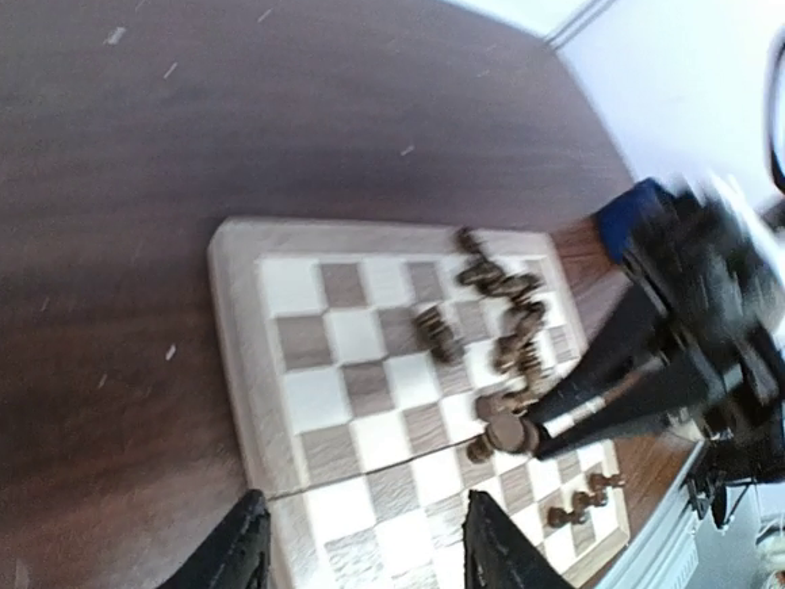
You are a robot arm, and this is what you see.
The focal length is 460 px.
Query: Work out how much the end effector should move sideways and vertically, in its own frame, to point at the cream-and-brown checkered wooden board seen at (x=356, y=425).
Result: 6 mm to the left, 76 mm down
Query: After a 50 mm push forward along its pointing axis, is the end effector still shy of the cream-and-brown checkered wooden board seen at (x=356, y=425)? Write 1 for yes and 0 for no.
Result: 1
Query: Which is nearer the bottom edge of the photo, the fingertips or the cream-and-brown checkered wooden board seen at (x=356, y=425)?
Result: the fingertips
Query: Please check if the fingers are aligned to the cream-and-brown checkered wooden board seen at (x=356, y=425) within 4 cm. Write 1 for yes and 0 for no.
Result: 0
